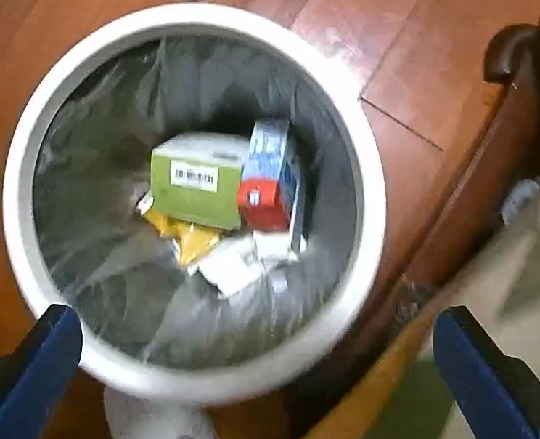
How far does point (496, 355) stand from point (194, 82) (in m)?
0.304

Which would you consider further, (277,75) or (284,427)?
(284,427)

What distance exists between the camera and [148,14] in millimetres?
253

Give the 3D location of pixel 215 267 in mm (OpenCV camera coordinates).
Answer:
(-53, 48, 441)

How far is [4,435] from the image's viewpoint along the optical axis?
69 mm

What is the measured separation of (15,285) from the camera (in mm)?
573

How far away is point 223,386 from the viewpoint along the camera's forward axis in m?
0.273

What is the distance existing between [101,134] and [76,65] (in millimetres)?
81

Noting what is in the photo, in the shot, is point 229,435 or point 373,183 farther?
point 229,435

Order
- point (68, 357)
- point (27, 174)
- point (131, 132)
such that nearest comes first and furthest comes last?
point (68, 357) < point (27, 174) < point (131, 132)

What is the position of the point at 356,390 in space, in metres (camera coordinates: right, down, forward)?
(0.058, 0.116, 0.284)

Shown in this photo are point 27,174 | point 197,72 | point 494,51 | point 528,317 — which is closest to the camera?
point 528,317

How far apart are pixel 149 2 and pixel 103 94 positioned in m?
0.320

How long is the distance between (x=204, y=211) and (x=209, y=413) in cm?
31.0

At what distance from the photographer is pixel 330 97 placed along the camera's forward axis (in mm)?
248

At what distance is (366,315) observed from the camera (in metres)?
0.521

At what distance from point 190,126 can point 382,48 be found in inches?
10.61

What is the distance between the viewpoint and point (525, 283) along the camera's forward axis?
0.186 meters

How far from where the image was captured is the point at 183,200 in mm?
388

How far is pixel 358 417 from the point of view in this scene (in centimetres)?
25.0

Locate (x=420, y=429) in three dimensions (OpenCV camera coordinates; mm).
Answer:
(69, 97, 181)

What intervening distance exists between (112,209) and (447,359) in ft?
1.141

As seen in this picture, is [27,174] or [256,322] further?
[256,322]
